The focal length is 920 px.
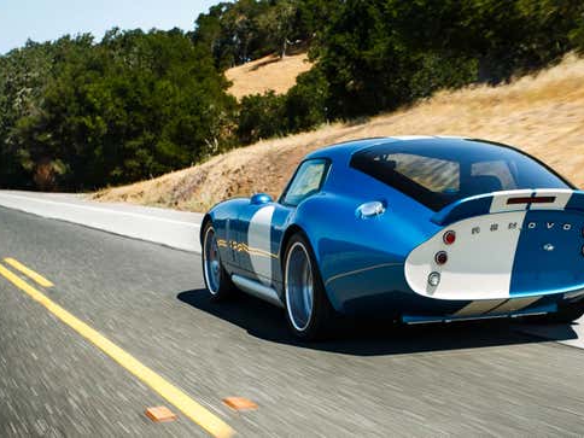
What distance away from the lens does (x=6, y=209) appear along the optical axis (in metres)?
29.2

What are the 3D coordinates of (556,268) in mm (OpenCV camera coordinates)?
(1675, 313, 5787)

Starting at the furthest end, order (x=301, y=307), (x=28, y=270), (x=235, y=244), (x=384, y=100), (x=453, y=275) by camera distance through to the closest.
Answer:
(x=384, y=100), (x=28, y=270), (x=235, y=244), (x=301, y=307), (x=453, y=275)

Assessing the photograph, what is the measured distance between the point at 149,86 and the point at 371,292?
64659 mm

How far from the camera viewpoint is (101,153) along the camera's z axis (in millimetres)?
67247

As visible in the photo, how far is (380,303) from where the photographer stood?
5.78 meters

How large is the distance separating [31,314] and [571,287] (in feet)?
15.9

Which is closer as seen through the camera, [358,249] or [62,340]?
[358,249]

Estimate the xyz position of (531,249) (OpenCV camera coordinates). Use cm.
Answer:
(149, 19, 568)

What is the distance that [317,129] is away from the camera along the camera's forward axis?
114ft

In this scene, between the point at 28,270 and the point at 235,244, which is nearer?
the point at 235,244

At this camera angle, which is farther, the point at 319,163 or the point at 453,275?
the point at 319,163

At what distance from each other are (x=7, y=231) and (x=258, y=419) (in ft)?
51.4

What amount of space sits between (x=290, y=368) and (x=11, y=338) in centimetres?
258

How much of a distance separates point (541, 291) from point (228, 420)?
7.58 ft

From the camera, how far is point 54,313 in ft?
27.3

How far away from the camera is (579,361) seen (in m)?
5.63

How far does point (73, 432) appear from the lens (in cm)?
440

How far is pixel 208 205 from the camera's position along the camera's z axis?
27.1 m

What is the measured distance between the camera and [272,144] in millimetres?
33445

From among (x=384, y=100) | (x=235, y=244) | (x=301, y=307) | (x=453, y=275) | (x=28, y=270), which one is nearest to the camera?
(x=453, y=275)

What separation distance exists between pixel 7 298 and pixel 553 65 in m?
20.3

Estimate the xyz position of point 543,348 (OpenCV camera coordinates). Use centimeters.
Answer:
(166, 85, 602)
